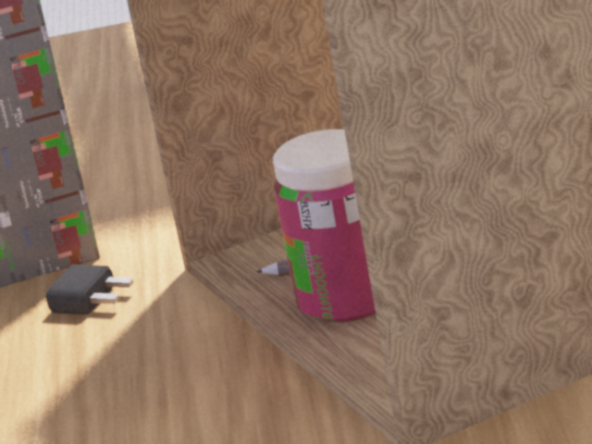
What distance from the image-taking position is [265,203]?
1.37 m

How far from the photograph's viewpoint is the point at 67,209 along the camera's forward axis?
4.537 ft

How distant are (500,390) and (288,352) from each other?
159 mm

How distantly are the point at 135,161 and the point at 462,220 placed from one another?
51.6cm

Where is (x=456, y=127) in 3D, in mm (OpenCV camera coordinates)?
(84, -50, 1059)

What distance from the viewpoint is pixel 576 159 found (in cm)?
110.2

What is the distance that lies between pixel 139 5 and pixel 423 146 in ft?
0.97

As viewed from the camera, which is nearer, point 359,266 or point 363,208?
point 363,208

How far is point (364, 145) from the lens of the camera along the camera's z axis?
40.83 inches

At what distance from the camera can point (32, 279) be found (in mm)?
1392

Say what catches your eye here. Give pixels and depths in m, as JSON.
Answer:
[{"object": "jar", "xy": [323, 228], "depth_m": 1.213}]

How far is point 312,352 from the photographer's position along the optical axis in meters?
1.22

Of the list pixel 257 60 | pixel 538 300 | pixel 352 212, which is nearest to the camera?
pixel 538 300

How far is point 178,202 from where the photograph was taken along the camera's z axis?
4.393ft

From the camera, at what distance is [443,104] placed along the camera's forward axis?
1.05 meters

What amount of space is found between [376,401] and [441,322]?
3.28 inches

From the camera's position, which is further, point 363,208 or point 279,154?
point 279,154

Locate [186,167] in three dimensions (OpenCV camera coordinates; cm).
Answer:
(-7.2, -3.6, 133.3)
